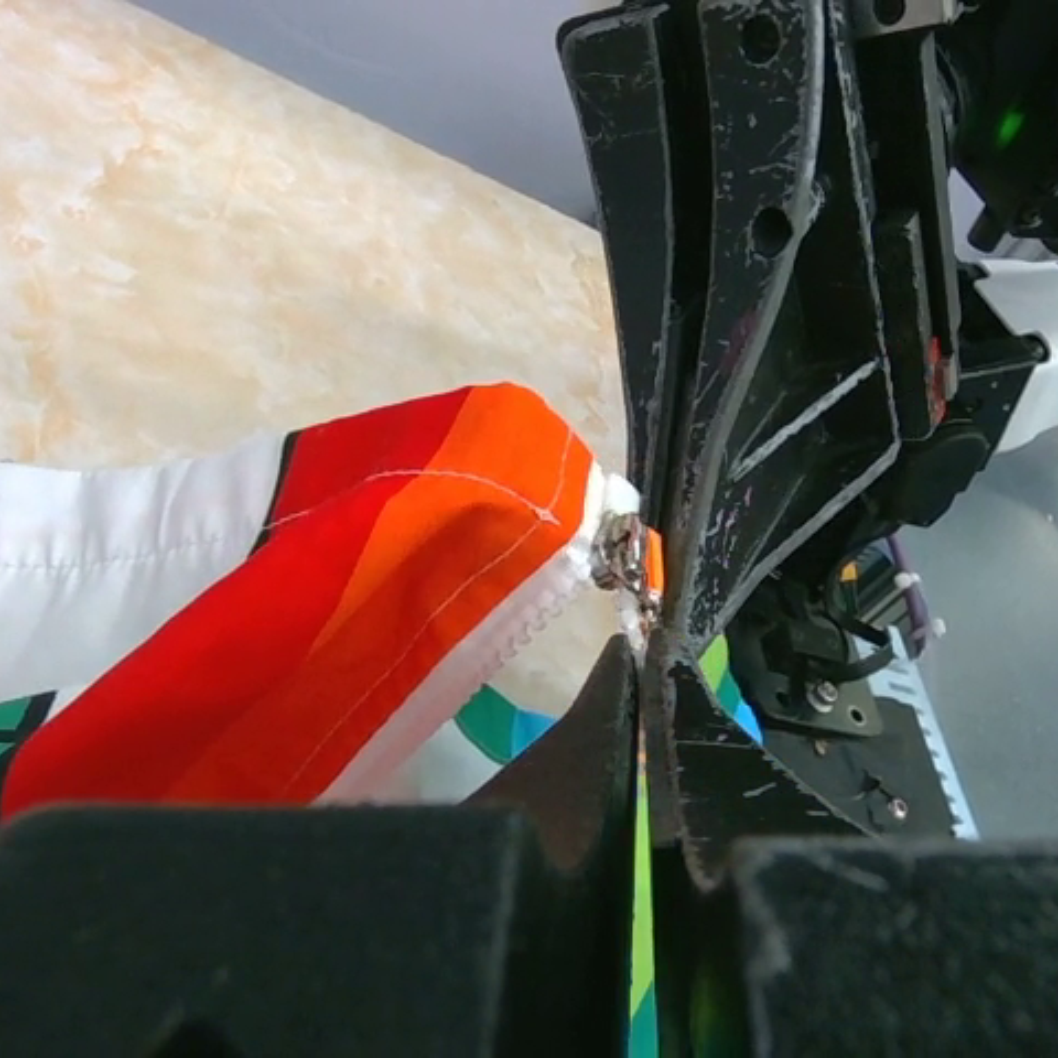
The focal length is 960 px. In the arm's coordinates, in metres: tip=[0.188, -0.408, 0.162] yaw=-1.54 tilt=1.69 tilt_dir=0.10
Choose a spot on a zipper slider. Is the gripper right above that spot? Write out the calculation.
Zipper slider: pixel (624, 552)
Where the gripper would land: (358, 991)
Offset right in the picture ≈ -0.005 m, after correcting for the viewing angle (in raw pixels, the point is right of the landing spot)
Offset up in the picture ≈ 0.020 m
Picture right, in the arm's axes = (cos(yaw), sin(yaw)) = (cos(-1.54), sin(-1.54)) = (0.031, -1.000)
Picture up, in the arm's axes = (-sin(yaw), cos(yaw)) = (1.000, 0.031)
Move = offset right × picture right + offset up × picture up = -0.005 × (0.031, -1.000) + 0.020 × (1.000, 0.031) = (0.020, 0.006) m
Target = tip + move = (0.188, -0.408) + (0.020, 0.006) = (0.208, -0.402) m
Distance to move = √(0.020² + 0.006²) = 0.021 m
Lined up (within 0.02 m)? 0.021 ≥ 0.02, so no
